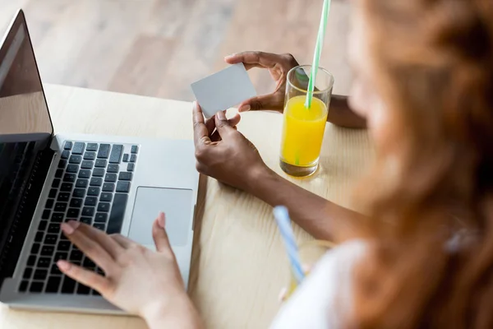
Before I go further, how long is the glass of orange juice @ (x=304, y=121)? approximately 6.2 in
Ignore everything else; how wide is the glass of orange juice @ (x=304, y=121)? approximately 2.3 in
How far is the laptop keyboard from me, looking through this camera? approximately 46.6 in
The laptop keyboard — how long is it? approximately 8.7 in
